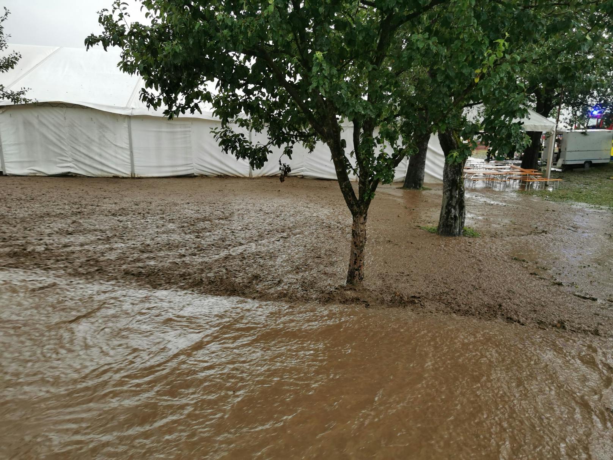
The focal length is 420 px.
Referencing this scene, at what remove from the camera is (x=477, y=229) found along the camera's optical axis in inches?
364

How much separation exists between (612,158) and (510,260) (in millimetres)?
24213

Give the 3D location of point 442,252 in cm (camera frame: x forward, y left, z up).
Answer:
(730, -236, -40)

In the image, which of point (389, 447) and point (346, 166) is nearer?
point (389, 447)

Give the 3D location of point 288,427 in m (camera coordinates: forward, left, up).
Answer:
(2.83, 0.12, -1.33)

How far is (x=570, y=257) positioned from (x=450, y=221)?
7.05 ft

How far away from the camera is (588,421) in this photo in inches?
120

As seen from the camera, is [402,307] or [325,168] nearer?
[402,307]

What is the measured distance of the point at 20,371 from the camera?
10.9ft

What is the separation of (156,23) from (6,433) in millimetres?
3669

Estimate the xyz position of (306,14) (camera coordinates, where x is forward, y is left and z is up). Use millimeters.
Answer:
(3762, -2, 1929)

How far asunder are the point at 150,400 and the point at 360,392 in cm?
156

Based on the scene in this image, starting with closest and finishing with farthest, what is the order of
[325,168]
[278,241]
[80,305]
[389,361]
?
1. [389,361]
2. [80,305]
3. [278,241]
4. [325,168]

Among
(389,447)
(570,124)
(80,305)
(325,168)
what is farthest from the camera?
(570,124)

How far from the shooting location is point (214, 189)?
44.1 feet

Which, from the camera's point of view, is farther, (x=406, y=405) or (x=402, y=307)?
(x=402, y=307)

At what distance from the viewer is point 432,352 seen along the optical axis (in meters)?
3.91

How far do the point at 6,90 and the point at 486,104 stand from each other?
1565 cm

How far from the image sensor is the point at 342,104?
12.4 feet

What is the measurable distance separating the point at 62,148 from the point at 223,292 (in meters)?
12.3

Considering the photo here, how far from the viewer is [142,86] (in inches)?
637

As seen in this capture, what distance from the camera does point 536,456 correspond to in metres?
2.67

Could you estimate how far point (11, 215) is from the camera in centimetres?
848
